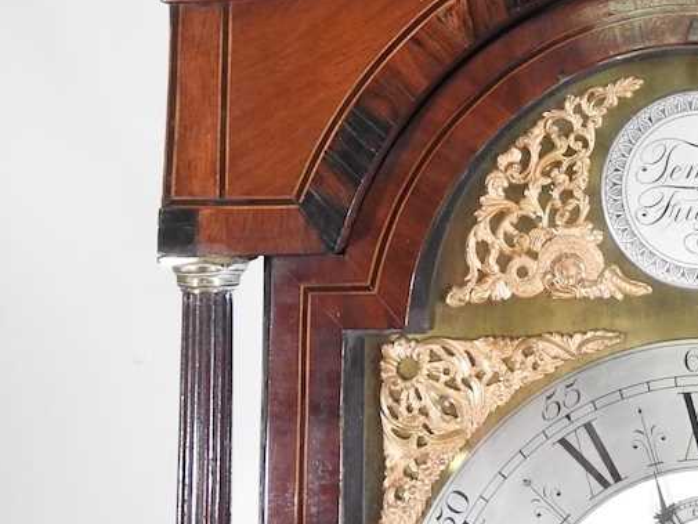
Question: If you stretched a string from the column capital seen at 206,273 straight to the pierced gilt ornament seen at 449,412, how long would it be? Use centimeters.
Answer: That's roughly 13.8 centimeters.

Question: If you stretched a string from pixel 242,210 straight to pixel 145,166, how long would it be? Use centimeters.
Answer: That's roughly 44.8 centimeters.

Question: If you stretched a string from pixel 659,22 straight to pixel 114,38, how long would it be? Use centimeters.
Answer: That's roughly 55.1 centimeters.

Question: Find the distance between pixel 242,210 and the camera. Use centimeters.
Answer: About 116.9 centimeters from the camera.

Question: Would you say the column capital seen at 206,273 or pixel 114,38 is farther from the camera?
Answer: Pixel 114,38 lies farther out.

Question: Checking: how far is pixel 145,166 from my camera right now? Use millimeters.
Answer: Close to 1595 millimeters.

